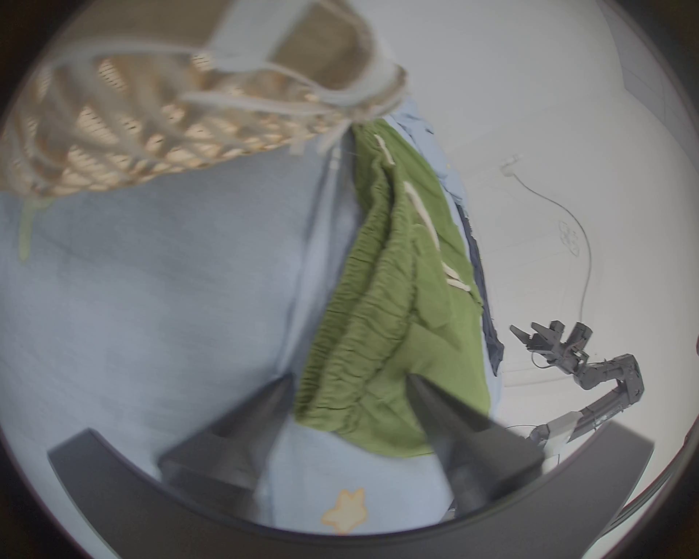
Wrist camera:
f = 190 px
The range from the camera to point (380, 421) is 9.3cm.
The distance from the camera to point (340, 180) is 14.1cm.
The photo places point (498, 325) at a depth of 82.3cm.
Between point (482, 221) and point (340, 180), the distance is 127.9cm.
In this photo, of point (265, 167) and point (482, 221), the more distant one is point (482, 221).
